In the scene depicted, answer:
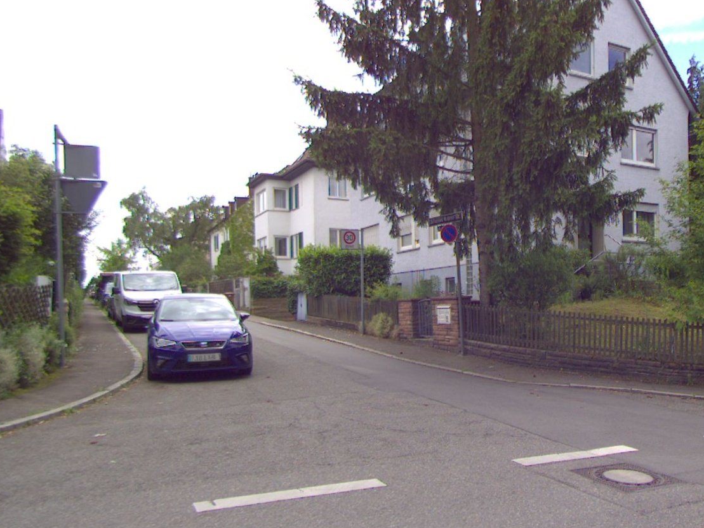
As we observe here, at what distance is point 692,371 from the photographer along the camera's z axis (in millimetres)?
11313

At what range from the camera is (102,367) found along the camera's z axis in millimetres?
11551

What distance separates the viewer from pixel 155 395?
30.8 feet

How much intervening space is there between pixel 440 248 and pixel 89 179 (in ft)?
43.3

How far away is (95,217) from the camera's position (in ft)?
57.4

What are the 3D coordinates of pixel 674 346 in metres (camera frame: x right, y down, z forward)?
(6.56, 1.60, 11.82)

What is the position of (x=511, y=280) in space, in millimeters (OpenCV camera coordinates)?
(3506, 329, 13414)

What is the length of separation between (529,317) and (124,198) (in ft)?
210

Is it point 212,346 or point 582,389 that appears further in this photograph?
point 212,346

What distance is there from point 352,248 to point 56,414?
16.3 metres

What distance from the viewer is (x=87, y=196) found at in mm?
12669

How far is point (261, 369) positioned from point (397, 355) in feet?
11.3

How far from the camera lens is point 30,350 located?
34.1 feet

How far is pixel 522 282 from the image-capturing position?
13256 mm

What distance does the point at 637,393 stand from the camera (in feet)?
32.0

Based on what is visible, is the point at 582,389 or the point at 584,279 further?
the point at 584,279

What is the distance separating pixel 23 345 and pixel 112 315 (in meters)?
16.0

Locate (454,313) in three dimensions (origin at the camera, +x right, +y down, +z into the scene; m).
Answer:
(2.45, 1.13, 14.75)

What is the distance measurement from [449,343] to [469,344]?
0.76m

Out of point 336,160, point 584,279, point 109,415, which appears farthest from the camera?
point 584,279

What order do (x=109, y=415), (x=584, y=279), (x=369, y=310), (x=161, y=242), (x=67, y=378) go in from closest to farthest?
(x=109, y=415)
(x=67, y=378)
(x=584, y=279)
(x=369, y=310)
(x=161, y=242)

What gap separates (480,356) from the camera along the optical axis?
13445mm

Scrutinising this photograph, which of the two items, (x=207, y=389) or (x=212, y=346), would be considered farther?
(x=212, y=346)
